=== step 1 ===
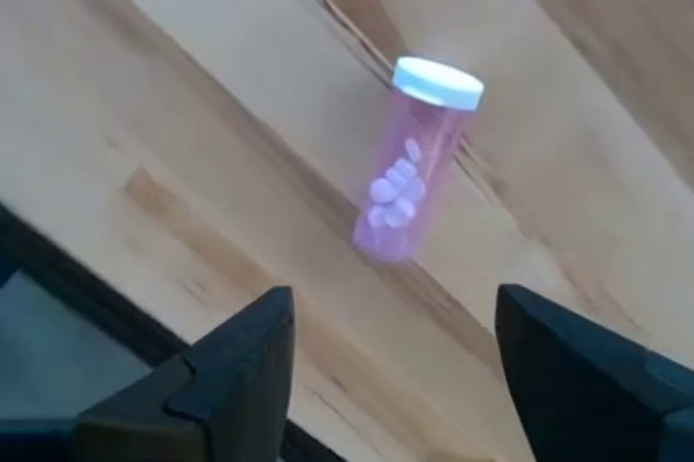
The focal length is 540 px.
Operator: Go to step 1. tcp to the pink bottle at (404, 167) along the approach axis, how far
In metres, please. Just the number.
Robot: 0.078
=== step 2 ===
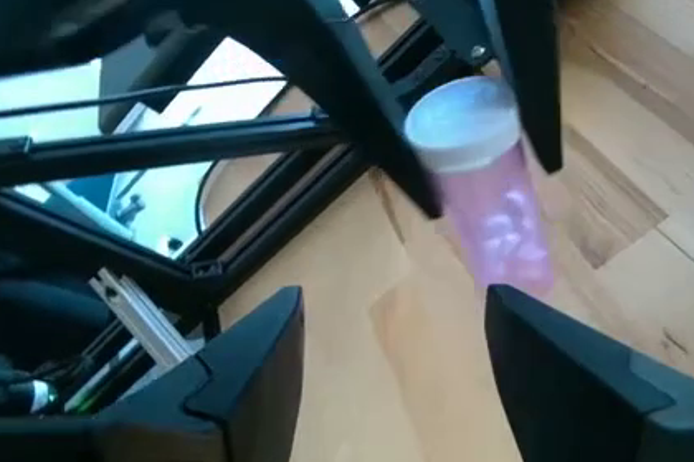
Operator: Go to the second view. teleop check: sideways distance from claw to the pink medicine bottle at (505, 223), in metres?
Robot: right 0.028
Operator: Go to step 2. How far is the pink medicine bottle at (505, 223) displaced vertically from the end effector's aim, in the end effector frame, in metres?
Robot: up 0.006
